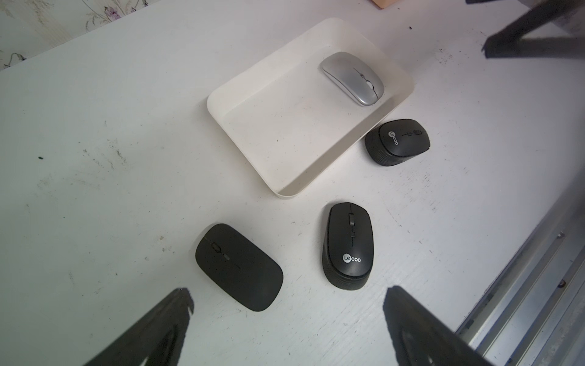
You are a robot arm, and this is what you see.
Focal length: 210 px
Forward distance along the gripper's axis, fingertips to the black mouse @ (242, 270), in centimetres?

10.7cm

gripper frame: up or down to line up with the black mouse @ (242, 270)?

Down

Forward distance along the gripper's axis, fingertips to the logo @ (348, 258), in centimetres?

11.1cm

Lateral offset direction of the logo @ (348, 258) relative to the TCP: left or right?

Right

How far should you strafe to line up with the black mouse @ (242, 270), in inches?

2.2in left

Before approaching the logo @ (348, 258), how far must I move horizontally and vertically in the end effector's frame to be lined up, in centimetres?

6.8cm right, 9.4cm down

